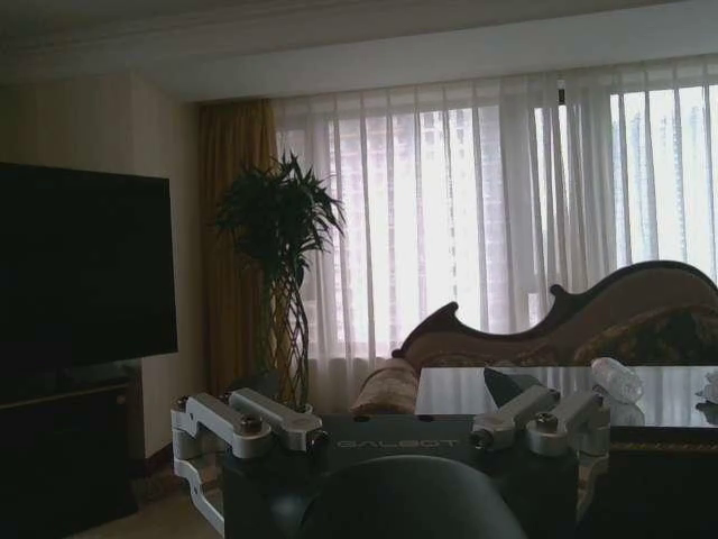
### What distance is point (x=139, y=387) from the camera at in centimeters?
246 cm

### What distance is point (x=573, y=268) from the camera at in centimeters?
292 cm

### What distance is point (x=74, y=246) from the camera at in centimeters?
204 cm

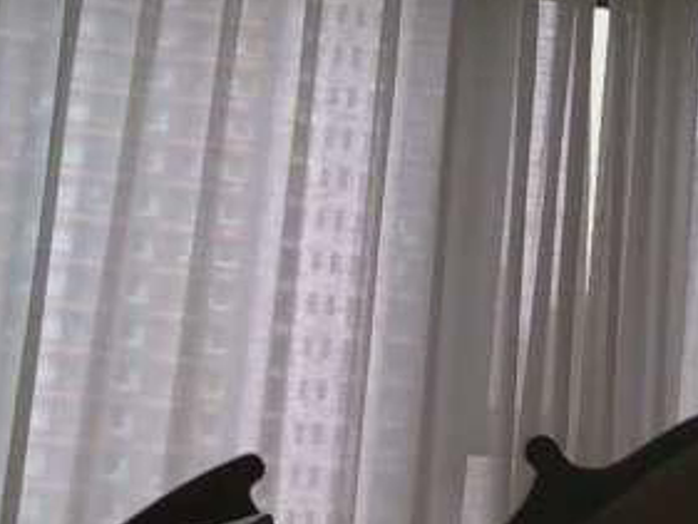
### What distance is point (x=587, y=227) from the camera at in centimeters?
255 cm

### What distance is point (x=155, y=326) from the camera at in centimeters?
241 cm

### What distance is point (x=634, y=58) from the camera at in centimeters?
263 cm

